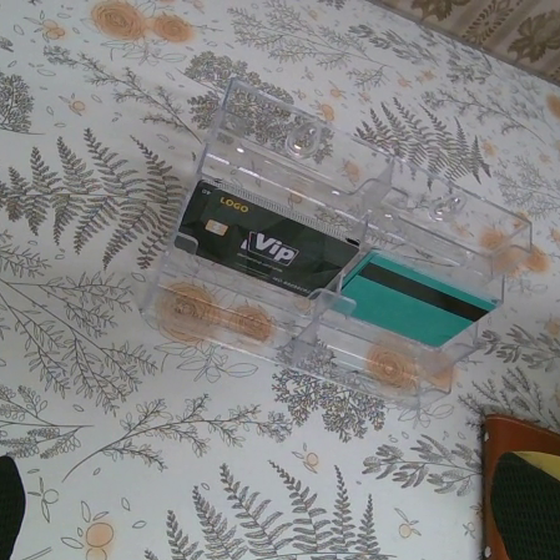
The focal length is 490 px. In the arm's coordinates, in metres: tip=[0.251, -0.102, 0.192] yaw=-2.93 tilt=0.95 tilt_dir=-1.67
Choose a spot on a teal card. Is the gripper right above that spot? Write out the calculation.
Teal card: at (419, 304)
Going straight down, the gripper lands at: (120, 507)
Offset right in the picture ≈ 0.157 m
Offset up in the picture ≈ 0.109 m
Picture right, in the arm's axes = (cos(yaw), sin(yaw)) = (cos(-2.93), sin(-2.93)) = (-0.978, -0.210)
Picture up, in the arm's axes = (-sin(yaw), cos(yaw)) = (0.210, -0.978)
Move = offset right · picture right + offset up · picture up = 0.157 · (-0.978, -0.210) + 0.109 · (0.210, -0.978) = (-0.131, -0.140) m
Target = tip + move = (0.251, -0.102) + (-0.131, -0.140) = (0.120, -0.242) m
Distance to move = √((-0.131)² + (-0.140)²) = 0.192 m
Lined up (within 0.02 m)? 0.192 ≥ 0.02, so no
